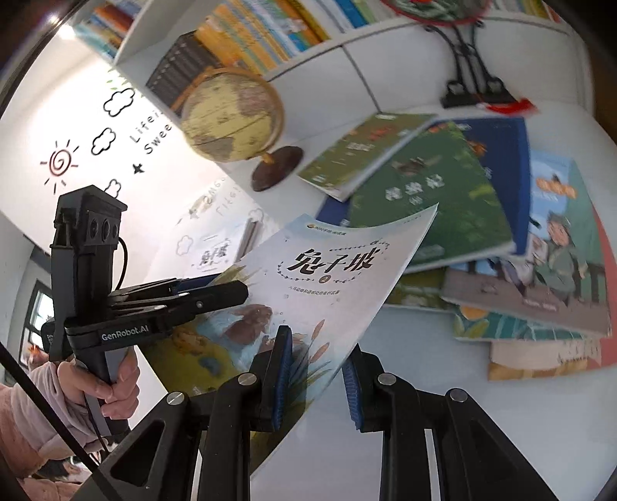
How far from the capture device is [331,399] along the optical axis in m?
0.189

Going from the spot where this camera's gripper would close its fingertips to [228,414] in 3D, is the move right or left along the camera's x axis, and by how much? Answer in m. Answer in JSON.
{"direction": "left", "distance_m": 0.026}

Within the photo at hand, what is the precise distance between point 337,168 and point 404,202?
0.149 meters

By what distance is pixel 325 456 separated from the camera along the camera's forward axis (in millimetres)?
161

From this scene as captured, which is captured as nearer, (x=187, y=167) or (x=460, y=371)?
(x=460, y=371)

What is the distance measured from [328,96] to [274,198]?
24.5 centimetres

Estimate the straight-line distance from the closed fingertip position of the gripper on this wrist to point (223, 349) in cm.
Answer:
6.6

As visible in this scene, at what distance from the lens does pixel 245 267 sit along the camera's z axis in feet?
0.692

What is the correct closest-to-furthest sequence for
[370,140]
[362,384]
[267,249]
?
[362,384] < [267,249] < [370,140]

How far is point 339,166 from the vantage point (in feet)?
1.107

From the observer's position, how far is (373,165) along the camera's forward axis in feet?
0.922

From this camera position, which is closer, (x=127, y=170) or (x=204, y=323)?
(x=204, y=323)

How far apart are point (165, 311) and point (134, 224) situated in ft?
5.166

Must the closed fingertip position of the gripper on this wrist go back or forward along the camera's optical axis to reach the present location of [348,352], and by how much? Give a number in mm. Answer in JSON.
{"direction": "back", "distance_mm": 30}

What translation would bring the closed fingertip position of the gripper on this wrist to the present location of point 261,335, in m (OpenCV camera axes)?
(-0.032, 0.004, 0.016)

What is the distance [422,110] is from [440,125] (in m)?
0.131

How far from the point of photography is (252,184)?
1.589 ft

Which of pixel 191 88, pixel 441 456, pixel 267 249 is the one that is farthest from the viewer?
pixel 191 88

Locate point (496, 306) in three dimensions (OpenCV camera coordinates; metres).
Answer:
(0.137, 0.025, 0.134)

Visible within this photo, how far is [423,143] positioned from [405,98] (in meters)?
0.191

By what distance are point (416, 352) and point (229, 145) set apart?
397 millimetres

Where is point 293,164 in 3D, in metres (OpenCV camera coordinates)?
(-0.034, -0.215, 0.438)

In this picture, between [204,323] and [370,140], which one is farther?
[370,140]

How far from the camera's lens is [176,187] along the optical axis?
1.456m

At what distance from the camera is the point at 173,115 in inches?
18.71

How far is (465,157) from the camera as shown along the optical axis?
196mm

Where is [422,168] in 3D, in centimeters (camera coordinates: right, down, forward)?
(12.8, -11.8, 23.1)
